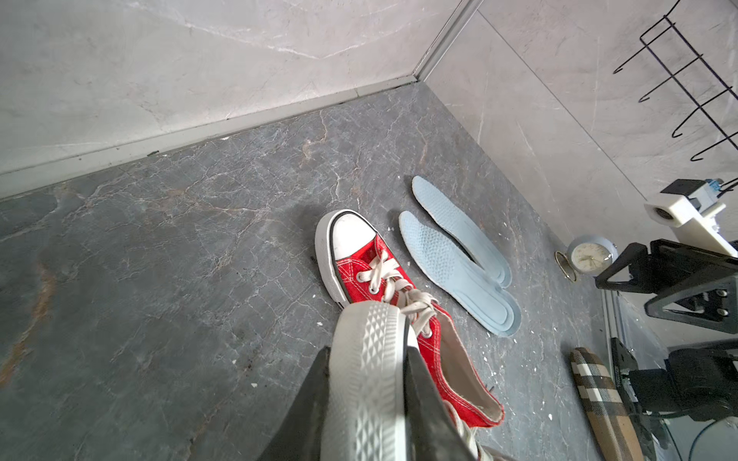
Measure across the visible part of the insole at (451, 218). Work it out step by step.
True span: about 24.3 cm
Endpoints: (412, 179), (511, 278)
Span in the image = sqrt((511 - 412)^2 + (278 - 179)^2) = 140 px
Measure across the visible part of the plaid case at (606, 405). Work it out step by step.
True span: about 5.8 cm
Endpoints: (586, 413), (620, 400)
Span in the image = sqrt((620 - 586)^2 + (413 - 400)^2) = 36 px
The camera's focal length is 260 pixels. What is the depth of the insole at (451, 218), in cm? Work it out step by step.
Distance = focal length * true span / span in the image = 260 * 24.3 / 140 = 45.1 cm
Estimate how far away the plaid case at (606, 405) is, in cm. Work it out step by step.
Distance = focal length * true span / span in the image = 260 * 5.8 / 36 = 41.9 cm
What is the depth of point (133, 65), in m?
0.216
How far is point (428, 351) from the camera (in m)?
0.236
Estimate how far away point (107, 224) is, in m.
0.210
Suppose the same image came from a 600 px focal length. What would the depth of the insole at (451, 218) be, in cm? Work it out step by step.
Distance = focal length * true span / span in the image = 600 * 24.3 / 140 = 104.1 cm
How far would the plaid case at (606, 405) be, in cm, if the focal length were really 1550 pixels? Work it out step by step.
Distance = focal length * true span / span in the image = 1550 * 5.8 / 36 = 249.7 cm
